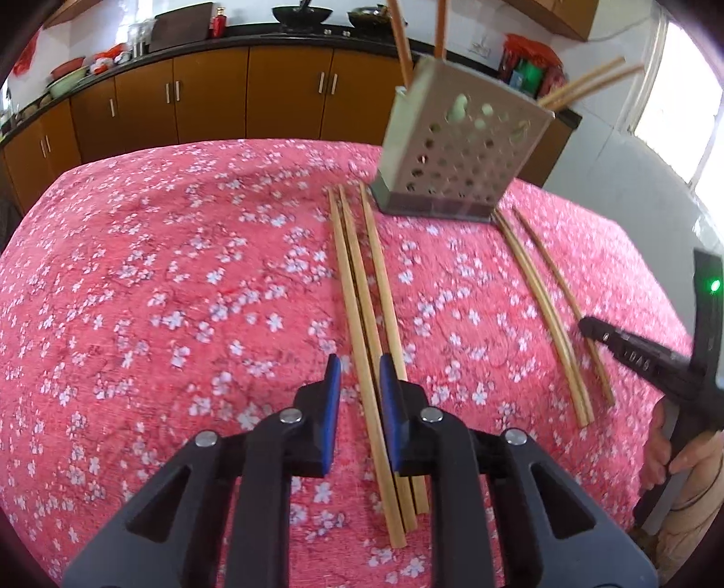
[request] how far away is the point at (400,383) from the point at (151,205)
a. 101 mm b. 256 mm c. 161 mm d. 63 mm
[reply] b
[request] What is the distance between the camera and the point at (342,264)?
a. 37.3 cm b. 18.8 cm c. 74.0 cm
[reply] b
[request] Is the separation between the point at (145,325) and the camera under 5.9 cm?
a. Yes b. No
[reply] b
